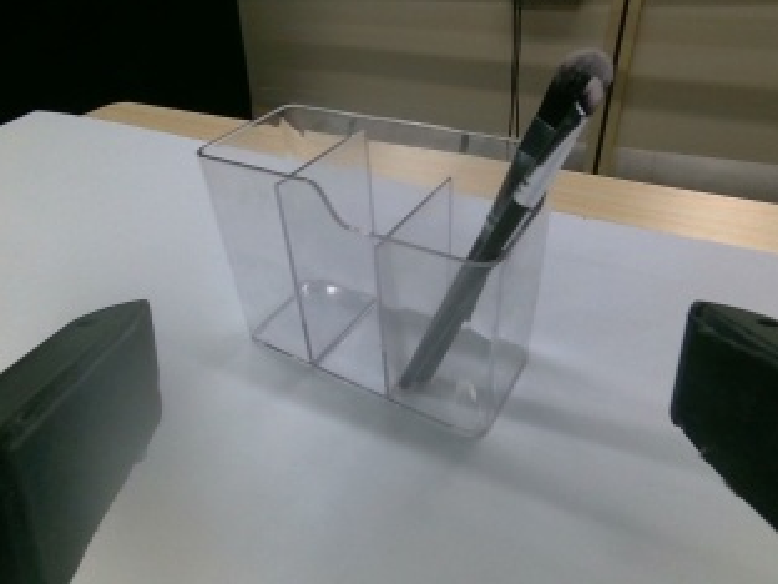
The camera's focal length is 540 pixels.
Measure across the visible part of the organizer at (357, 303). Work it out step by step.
True size ≈ 11.2 cm
Edge pixels: (342, 377), (386, 121)
Size in the image = √((386 − 342)² + (377 − 121)²) = 260 px
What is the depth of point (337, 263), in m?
0.200
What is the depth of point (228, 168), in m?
0.205
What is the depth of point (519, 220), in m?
0.172
